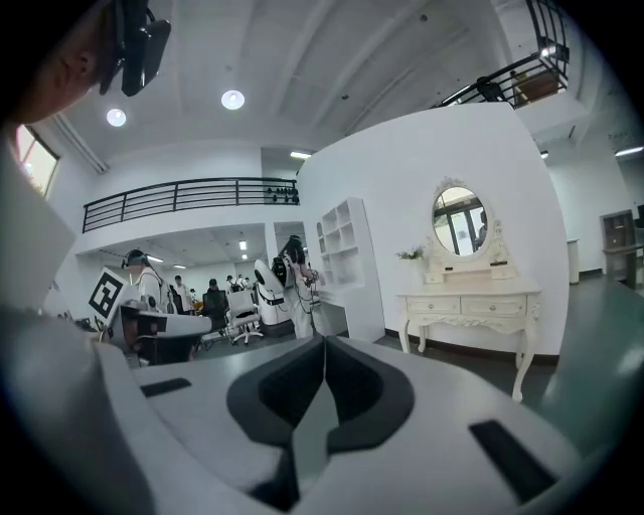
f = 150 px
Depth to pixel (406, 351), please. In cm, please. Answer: 111.5
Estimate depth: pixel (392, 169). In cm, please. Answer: 148.5
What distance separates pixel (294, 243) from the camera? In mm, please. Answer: 1813
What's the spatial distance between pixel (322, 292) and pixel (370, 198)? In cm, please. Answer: 141.0
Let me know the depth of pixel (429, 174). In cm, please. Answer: 115.1
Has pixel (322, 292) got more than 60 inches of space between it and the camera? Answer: Yes.
